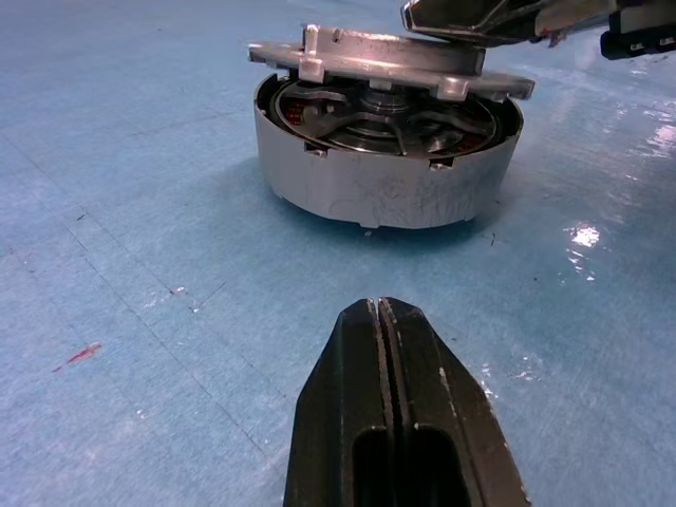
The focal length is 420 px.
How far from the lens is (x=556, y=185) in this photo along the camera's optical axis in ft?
0.578

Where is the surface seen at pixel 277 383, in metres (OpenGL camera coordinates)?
(-0.015, -0.031, -0.099)

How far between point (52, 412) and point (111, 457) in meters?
0.019

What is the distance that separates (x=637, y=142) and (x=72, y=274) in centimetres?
26.1

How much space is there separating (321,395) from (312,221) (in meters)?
0.087

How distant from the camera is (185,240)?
136 millimetres

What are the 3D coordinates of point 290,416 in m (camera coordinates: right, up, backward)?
(-0.011, -0.036, -0.093)

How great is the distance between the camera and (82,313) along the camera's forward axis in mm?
111

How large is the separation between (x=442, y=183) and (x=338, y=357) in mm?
69

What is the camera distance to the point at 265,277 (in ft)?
0.413

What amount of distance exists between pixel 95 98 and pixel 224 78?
0.071 meters

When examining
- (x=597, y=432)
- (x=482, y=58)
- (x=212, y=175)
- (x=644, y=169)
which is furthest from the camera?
(x=644, y=169)

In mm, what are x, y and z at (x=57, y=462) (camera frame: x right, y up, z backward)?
(-57, -42, -83)

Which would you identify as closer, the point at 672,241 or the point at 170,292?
the point at 170,292

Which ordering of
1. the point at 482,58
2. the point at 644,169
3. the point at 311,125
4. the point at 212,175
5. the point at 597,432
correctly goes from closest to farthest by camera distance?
the point at 597,432, the point at 482,58, the point at 311,125, the point at 212,175, the point at 644,169

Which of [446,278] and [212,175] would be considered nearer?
[446,278]

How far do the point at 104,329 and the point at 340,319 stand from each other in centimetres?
6.5

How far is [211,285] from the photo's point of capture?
0.122 meters

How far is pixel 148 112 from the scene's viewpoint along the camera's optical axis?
207 mm

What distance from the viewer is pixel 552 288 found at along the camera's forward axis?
12.8 centimetres

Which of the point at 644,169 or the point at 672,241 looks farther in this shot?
the point at 644,169

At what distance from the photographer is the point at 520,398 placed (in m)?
0.100

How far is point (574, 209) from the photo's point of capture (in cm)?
16.3
